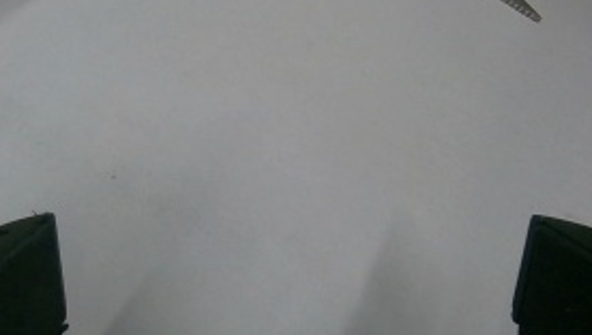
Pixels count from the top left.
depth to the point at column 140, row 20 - 18 cm
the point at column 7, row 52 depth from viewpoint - 15 cm
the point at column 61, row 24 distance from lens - 17 cm
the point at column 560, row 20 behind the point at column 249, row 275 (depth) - 13 cm
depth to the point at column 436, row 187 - 16 cm
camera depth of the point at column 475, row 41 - 22 cm
